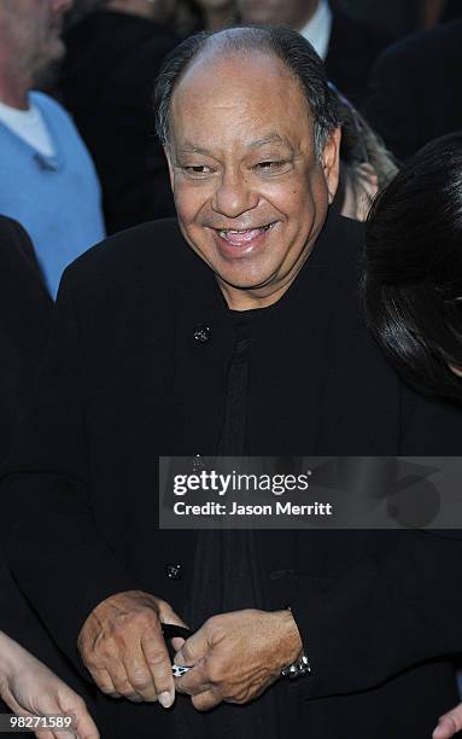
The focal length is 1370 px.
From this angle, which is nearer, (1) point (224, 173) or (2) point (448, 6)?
(1) point (224, 173)

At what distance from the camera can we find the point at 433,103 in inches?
166

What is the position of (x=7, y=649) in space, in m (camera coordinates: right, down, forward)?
(-0.41, 0.51, 2.49)

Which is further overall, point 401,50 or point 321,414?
point 401,50

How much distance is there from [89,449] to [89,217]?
138cm

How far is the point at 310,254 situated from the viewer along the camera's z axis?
8.26 feet

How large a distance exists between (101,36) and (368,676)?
3189 millimetres

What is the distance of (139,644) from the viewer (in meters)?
2.28

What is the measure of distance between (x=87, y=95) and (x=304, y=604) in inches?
115

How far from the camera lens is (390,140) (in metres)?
4.13

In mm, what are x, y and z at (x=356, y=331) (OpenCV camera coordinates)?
(225, -68, 2459)

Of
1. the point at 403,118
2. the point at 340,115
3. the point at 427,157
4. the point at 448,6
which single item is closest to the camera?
the point at 427,157

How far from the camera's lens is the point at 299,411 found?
7.98 feet

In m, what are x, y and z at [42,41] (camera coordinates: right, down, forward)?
(-0.55, -0.96, 4.02)

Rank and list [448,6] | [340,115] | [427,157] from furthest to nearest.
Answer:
[448,6]
[340,115]
[427,157]

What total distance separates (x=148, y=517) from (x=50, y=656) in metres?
0.36

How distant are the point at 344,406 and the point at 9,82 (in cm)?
188

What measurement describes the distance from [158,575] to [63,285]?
57 centimetres

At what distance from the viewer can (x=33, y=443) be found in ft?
8.28

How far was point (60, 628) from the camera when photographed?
2.40m

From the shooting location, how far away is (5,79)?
153 inches

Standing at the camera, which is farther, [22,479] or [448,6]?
[448,6]

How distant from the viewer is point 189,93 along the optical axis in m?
2.38
